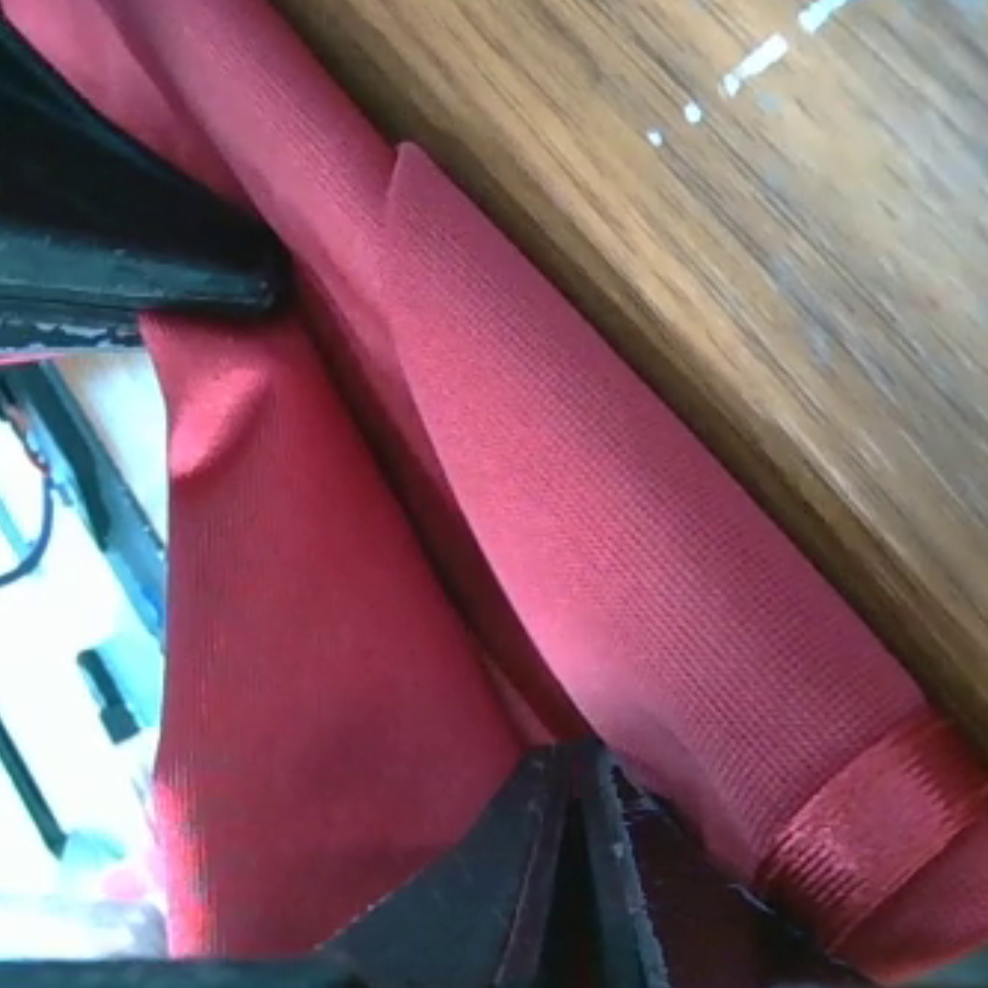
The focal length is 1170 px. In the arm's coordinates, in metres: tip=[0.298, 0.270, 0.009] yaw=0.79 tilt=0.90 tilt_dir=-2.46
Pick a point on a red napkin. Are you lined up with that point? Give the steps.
Red napkin: pixel (363, 541)
Spot straight below the gripper: (605, 748)
Offset right in the picture ~ -0.027 m
Offset up in the picture ~ 0.026 m
Picture right, in the arm's axes = (cos(yaw), sin(yaw)) = (cos(0.79), sin(0.79)) = (0.704, 0.710)
Picture up, in the arm's axes = (-sin(yaw), cos(yaw)) = (-0.710, 0.704)
Move = offset right * picture right + offset up * picture up = -0.027 * (0.704, 0.710) + 0.026 * (-0.710, 0.704) = (-0.037, -0.001) m
Target = tip + move = (0.298, 0.270) + (-0.037, -0.001) = (0.261, 0.269) m
Length of the move = sqrt((-0.037)**2 + (-0.001)**2) = 0.037 m
Lined up (within 0.02 m)? 0.037 >= 0.02, so no
